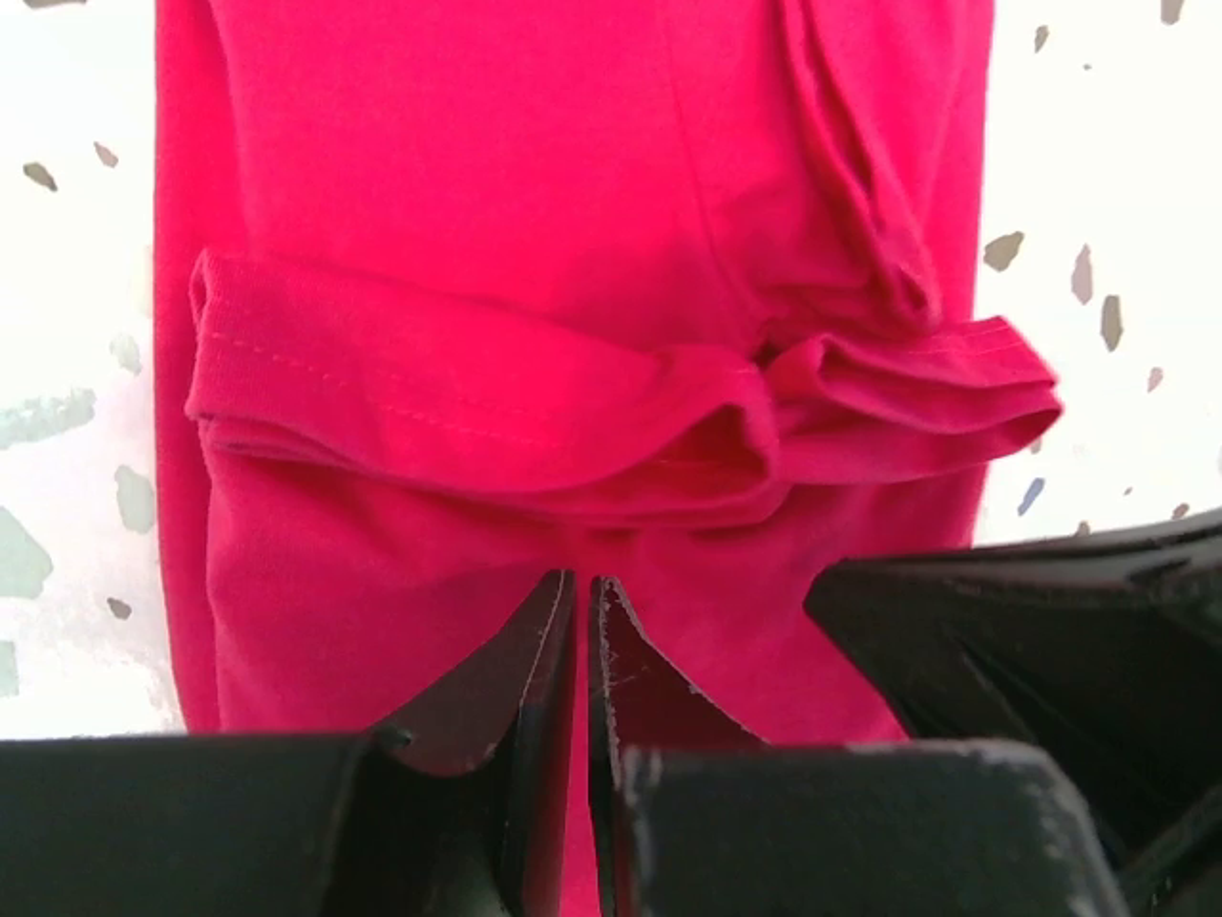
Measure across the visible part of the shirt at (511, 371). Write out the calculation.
Actual span ≈ 20.9 cm
Opposite edges: (157, 371), (1051, 371)
Apparent span = 1051 − 157 = 894 px
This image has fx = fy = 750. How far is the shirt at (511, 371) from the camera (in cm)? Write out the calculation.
Distance from the camera = focal length × actual span ÷ apparent span = 750 × 20.9 ÷ 894 = 17.5 cm
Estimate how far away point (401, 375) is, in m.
0.142
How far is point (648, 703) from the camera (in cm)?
8.3
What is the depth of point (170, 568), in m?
0.151
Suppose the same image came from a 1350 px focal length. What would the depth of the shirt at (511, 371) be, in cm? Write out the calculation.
Distance from the camera = focal length × actual span ÷ apparent span = 1350 × 20.9 ÷ 894 = 31.6 cm
